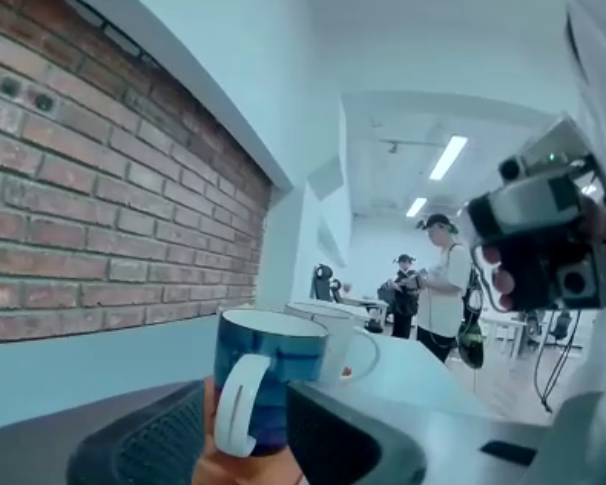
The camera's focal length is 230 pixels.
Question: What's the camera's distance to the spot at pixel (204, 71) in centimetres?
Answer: 47.7 cm

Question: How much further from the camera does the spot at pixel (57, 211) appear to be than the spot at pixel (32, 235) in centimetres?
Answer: 4.5 cm

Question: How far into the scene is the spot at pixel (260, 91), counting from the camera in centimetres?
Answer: 75.4 cm

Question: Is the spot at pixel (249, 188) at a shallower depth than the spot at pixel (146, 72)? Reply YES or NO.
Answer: NO

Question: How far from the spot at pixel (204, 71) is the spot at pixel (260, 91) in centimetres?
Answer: 31.0 cm

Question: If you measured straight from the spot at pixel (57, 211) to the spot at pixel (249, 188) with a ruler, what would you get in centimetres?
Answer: 78.7 cm

